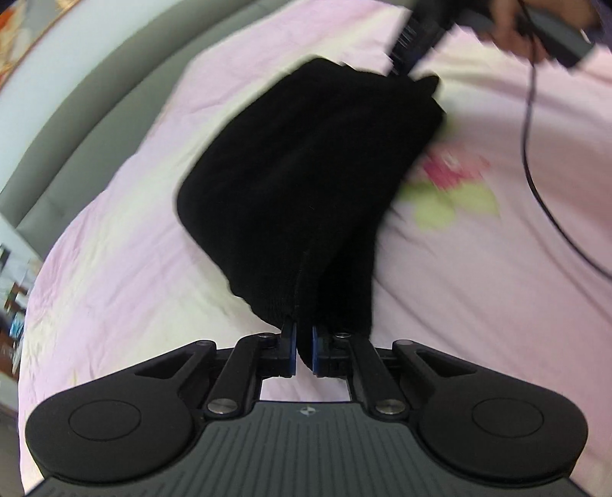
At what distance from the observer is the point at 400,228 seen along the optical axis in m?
0.216

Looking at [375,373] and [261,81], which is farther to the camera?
[261,81]

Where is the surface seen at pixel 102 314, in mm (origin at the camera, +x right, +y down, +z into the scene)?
(-310, 84, 344)

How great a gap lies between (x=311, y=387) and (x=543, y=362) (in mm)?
156

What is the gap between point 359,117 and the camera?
24.6cm

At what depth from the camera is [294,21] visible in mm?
641

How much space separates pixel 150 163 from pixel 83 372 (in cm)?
50.9

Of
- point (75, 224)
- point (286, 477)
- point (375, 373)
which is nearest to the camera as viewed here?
point (286, 477)

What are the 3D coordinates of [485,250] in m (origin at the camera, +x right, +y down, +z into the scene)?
(0.128, -0.006, 0.176)

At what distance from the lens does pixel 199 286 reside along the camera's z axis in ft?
0.938

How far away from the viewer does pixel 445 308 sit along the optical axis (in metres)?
0.172

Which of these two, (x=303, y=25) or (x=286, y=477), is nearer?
(x=286, y=477)

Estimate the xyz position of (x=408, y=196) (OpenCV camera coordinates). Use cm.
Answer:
(8.5, -5.3, 22.6)

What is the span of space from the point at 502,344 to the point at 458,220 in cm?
10.0

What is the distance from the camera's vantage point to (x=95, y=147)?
0.898 meters

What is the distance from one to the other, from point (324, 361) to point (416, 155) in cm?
21.0

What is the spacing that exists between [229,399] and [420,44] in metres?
0.316

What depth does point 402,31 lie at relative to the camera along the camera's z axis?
20.8 centimetres

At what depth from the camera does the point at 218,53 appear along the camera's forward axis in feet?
2.332

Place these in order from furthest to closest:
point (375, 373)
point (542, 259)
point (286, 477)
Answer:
point (542, 259) → point (375, 373) → point (286, 477)

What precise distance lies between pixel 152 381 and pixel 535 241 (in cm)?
23.3

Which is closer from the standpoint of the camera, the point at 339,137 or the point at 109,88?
the point at 339,137

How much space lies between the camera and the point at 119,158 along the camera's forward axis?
94.8 centimetres
